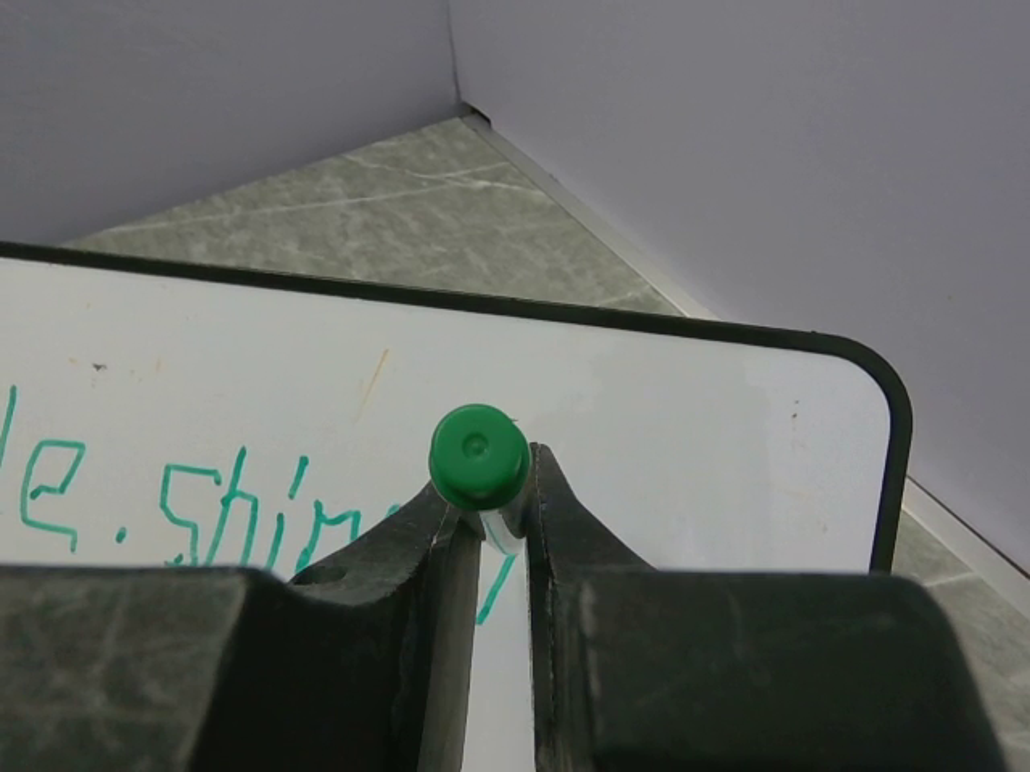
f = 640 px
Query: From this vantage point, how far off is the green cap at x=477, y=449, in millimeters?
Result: Looks like 98 mm.
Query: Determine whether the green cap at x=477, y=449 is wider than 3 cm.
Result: No
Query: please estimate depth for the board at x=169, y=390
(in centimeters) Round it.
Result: Depth: 22 cm.
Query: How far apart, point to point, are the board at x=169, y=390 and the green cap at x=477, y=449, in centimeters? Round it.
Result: Close to 17 cm.
